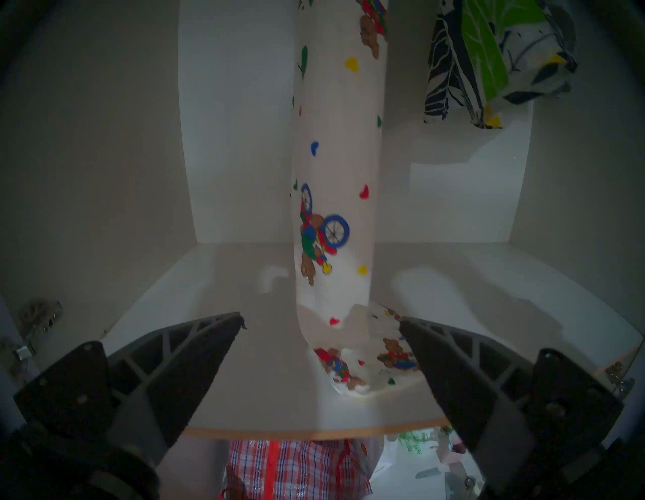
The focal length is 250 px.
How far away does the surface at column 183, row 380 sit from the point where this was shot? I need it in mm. 72
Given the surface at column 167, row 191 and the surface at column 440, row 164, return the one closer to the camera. surface at column 167, row 191
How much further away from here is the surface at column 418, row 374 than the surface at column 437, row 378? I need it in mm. 220
